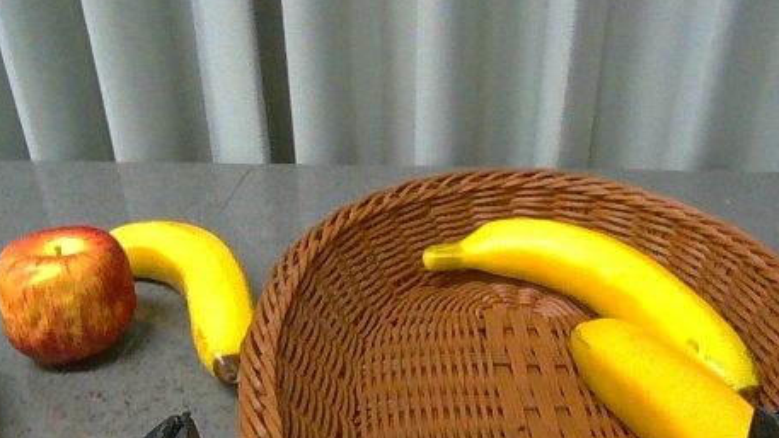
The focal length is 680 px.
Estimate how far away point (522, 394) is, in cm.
32.9
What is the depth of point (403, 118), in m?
0.645
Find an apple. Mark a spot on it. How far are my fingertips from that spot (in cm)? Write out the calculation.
Where the fingertips would meet: pixel (452, 428), depth ≈ 10.0 cm
Apple: pixel (62, 280), depth ≈ 33.7 cm
Forward = object depth − fingertip depth = 33.7 − 10.0 = 23.7 cm
Right of the fingertips ≈ -17.6 cm
Down from the fingertips ≈ -2.0 cm
Straight-line distance = √(forward² + right² + down²) = √(23.7² + (-17.6)² + (-2.0)²) = 29.6 cm
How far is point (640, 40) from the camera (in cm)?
59.9
